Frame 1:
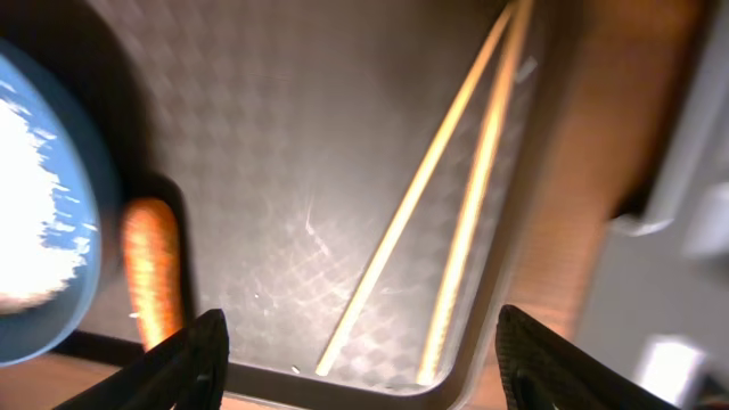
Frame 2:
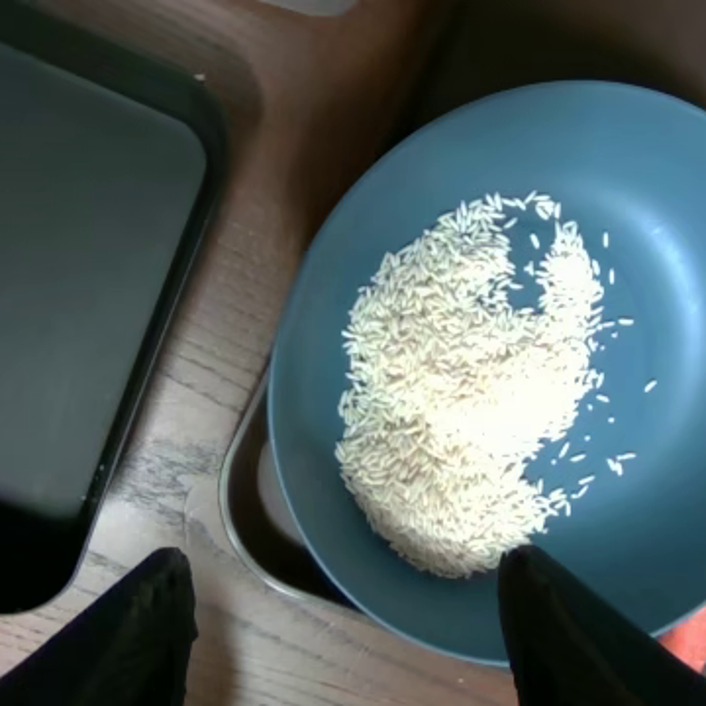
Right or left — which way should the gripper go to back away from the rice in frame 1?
Right.
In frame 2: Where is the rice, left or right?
Right.
